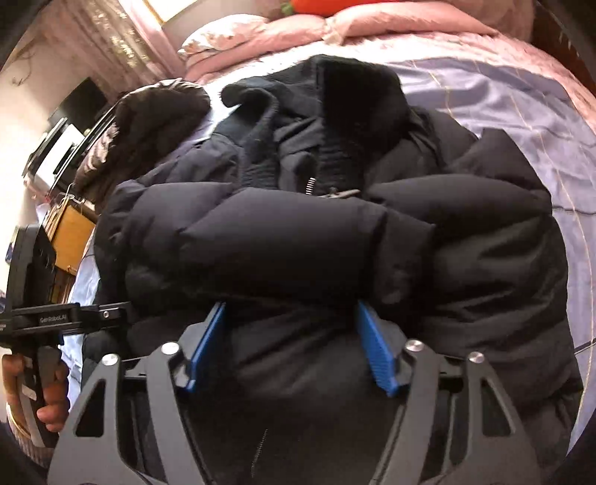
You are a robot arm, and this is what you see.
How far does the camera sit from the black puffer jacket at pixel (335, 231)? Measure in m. 0.109 m.
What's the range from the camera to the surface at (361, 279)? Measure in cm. 11.3 cm.
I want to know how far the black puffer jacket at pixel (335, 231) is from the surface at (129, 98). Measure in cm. 54.9 cm.
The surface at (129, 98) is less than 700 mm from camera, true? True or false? True.
